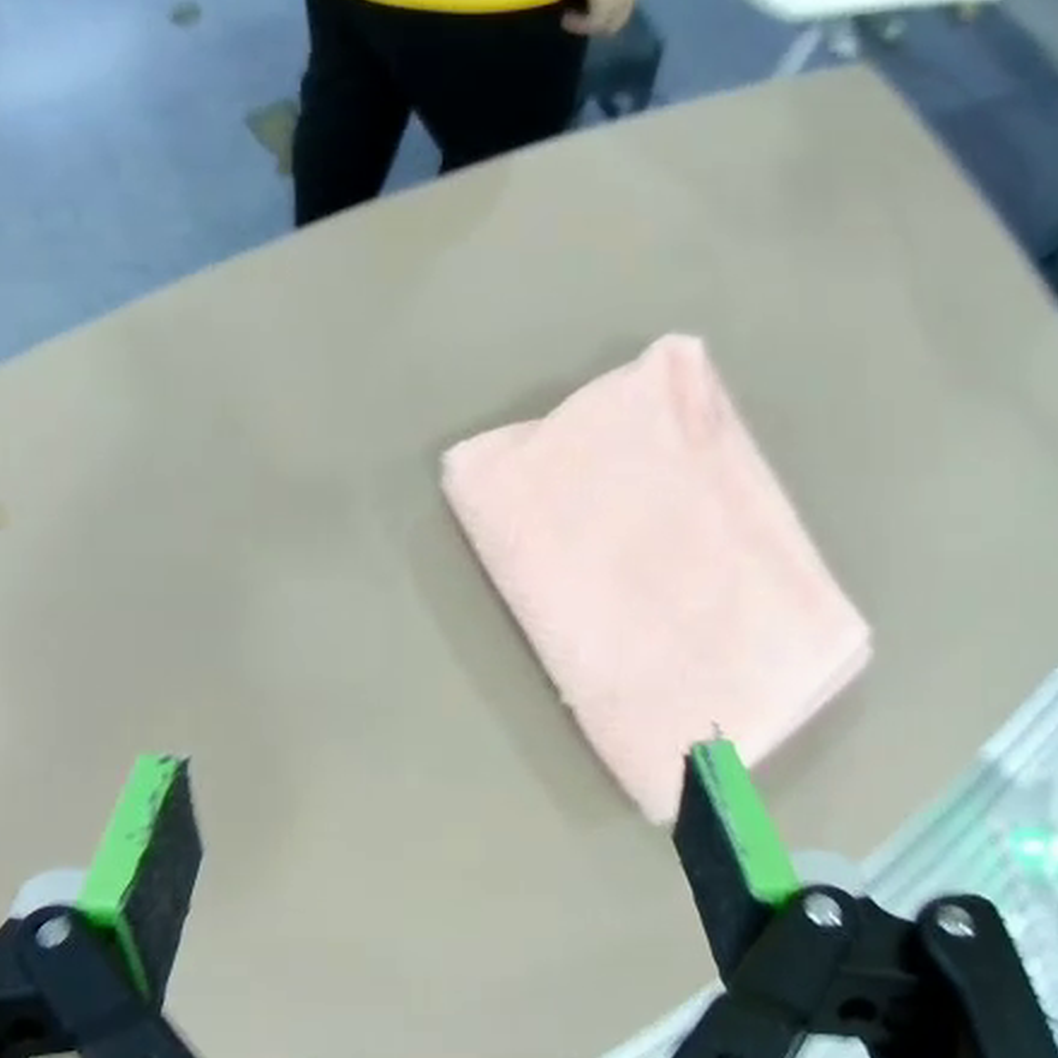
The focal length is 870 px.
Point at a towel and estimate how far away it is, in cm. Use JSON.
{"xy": [648, 551], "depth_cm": 51.0}
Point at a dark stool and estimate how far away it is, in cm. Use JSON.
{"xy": [621, 68], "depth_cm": 130.3}
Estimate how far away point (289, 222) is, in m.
1.604
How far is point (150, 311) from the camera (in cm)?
57.8
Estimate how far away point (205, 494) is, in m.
0.546
